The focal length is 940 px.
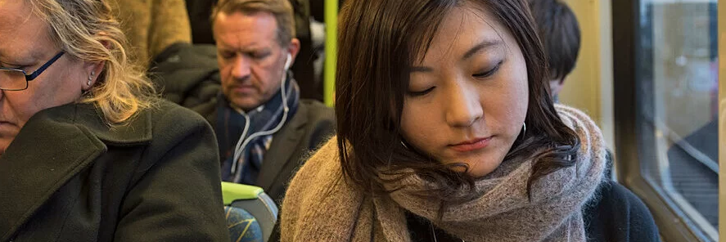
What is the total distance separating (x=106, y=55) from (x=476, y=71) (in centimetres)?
83

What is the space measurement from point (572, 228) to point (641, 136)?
235 centimetres

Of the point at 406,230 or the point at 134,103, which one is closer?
the point at 406,230

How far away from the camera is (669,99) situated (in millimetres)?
3370

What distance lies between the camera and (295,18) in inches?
162

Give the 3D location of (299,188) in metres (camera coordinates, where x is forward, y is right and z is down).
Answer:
(1.53, -0.10, 0.11)

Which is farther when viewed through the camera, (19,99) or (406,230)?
(19,99)

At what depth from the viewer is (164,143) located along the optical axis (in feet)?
5.44

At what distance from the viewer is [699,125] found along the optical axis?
3.11 meters

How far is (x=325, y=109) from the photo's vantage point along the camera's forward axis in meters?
3.21

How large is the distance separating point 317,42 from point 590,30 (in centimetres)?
119

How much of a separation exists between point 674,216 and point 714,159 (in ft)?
0.79

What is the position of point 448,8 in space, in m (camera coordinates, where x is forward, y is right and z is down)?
(1.26, 0.11, -0.15)

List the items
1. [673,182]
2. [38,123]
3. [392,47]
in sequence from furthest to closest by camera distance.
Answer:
[673,182] > [38,123] > [392,47]

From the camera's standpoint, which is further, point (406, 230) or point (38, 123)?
point (38, 123)

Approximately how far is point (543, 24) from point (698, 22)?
0.46 metres

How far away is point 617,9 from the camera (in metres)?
3.67

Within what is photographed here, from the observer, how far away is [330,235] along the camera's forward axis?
1399mm

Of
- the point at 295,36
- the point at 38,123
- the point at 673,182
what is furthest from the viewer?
the point at 295,36

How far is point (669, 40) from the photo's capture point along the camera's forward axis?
10.9ft

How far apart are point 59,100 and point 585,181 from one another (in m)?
0.97

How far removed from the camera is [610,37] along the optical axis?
3.73 m

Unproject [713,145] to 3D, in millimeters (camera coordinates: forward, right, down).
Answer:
(2848, 1038, 71)
